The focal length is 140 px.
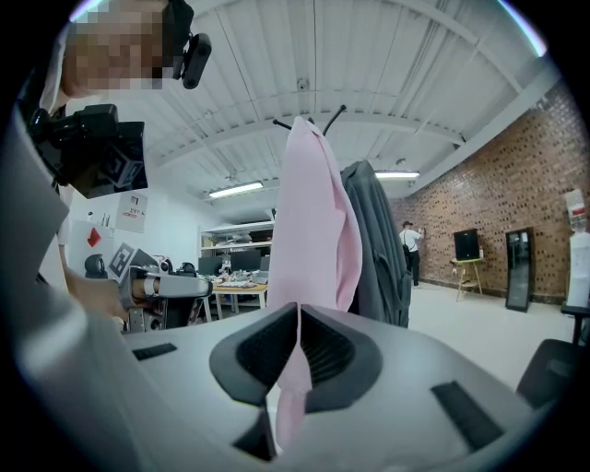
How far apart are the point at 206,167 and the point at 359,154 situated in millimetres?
2899

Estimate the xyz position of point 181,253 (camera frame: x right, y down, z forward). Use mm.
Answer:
(-2337, 372, 2371)

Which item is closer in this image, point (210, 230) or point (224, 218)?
point (210, 230)

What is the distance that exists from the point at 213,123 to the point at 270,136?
82.6 centimetres

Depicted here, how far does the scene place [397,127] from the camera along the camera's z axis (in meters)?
1.397

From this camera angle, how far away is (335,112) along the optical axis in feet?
4.671

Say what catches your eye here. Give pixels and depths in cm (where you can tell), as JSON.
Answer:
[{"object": "grey garment", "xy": [379, 240], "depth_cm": 32.9}, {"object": "pink garment", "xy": [313, 230]}]

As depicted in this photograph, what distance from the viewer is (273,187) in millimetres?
3094

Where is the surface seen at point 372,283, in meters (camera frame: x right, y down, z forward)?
(0.185, 0.117, 0.302)

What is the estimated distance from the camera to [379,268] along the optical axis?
0.311m

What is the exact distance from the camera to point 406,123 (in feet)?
4.411

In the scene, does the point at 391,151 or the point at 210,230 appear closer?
the point at 391,151

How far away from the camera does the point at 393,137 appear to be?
1.767m

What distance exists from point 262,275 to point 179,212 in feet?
7.181

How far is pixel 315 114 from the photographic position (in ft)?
4.739

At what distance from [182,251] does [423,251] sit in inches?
220.14

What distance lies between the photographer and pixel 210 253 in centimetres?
316.6
